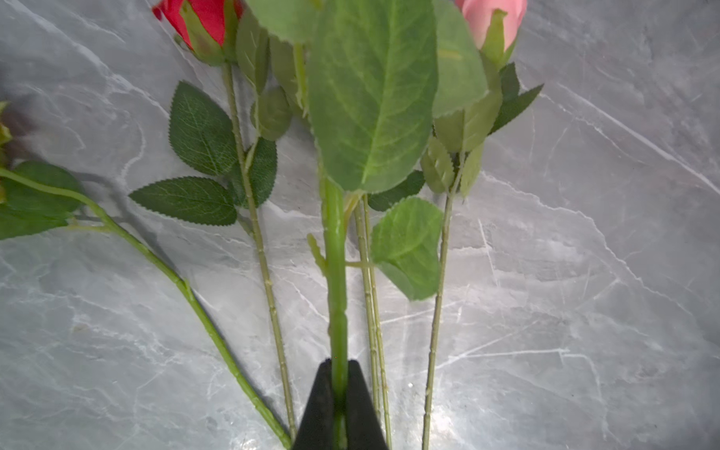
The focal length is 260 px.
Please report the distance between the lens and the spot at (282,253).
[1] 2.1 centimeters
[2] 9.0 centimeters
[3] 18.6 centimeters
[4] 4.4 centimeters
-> 3
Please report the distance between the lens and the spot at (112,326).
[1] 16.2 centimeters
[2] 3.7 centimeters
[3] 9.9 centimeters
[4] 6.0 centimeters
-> 1
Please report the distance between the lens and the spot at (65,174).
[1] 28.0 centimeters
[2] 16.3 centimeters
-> 2
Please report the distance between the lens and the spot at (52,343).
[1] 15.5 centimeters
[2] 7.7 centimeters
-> 1
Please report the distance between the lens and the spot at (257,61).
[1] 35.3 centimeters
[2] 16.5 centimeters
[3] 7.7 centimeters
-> 2
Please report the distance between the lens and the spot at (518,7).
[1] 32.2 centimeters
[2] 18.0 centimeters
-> 2
